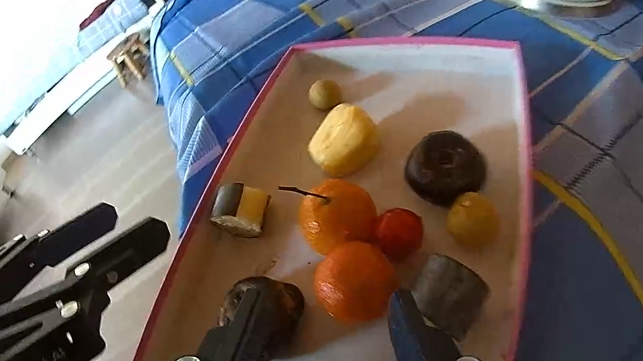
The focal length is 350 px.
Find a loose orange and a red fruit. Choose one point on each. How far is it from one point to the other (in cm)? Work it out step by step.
Loose orange: at (355, 281), depth ≈ 15.1 cm
Red fruit: at (398, 232), depth ≈ 17.1 cm
Gap in the image plane ≈ 3.0 cm
Depth gap = 17.1 − 15.1 = 2.0 cm
Distance = √(gap in the image plane² + depth gap²) = √(3.0² + 2.0²) = 3.6 cm
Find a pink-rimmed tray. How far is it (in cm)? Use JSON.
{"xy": [525, 125], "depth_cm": 17.1}
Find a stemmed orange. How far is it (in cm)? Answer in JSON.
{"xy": [338, 215], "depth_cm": 17.3}
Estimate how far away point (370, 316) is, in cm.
15.5
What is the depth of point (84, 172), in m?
1.447
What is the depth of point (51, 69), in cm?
170.4
